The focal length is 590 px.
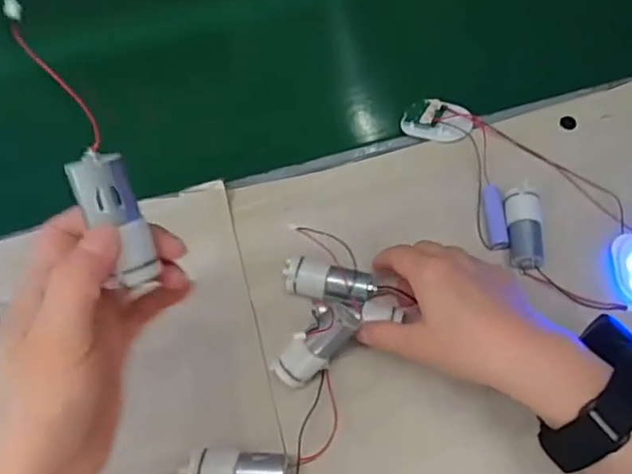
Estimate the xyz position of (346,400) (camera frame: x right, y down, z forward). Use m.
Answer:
(0.021, 0.108, 0.389)

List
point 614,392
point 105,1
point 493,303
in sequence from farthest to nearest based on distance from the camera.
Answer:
point 105,1, point 493,303, point 614,392

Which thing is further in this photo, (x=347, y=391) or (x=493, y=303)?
(x=347, y=391)

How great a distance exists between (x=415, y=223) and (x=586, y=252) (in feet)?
0.429

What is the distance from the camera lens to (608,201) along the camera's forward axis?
1.405 feet

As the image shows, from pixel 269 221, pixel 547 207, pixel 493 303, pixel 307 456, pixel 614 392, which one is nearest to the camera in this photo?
pixel 614 392

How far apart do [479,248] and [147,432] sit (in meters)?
0.262

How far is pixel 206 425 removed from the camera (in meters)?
0.402

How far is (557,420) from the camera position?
0.980ft

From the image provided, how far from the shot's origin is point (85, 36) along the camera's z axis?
30.91 inches

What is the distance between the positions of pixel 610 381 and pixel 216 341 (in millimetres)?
261

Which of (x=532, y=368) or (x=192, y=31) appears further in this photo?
(x=192, y=31)

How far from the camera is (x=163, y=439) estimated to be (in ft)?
1.309

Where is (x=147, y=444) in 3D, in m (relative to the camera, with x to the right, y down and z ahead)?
(-0.106, 0.133, 0.396)

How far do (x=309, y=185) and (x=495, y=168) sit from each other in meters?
0.147

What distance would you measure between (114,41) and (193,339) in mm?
516

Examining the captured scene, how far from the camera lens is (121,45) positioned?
0.796 m

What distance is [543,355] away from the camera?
1.015ft

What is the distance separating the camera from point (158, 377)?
41.5 centimetres

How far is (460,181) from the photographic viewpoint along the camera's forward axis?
0.452 m

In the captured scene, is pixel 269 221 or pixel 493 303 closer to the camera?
pixel 493 303

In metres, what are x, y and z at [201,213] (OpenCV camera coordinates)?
(-0.087, -0.018, 0.472)

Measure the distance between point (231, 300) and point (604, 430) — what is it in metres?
0.265
